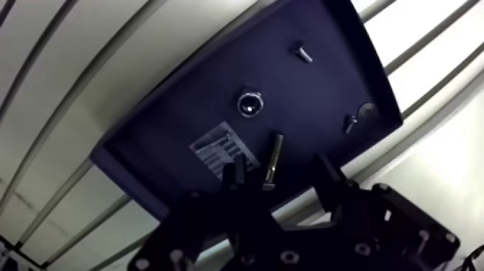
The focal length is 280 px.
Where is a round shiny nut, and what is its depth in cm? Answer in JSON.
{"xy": [249, 104], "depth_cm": 19.3}
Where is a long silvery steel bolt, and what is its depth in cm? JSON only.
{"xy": [272, 161], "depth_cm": 21.3}
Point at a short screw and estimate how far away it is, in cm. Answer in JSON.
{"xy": [302, 54], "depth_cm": 17.7}
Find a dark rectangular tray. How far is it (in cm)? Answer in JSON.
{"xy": [181, 122], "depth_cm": 20.5}
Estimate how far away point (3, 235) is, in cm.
28.1
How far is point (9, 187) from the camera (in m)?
0.242
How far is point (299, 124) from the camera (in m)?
0.208
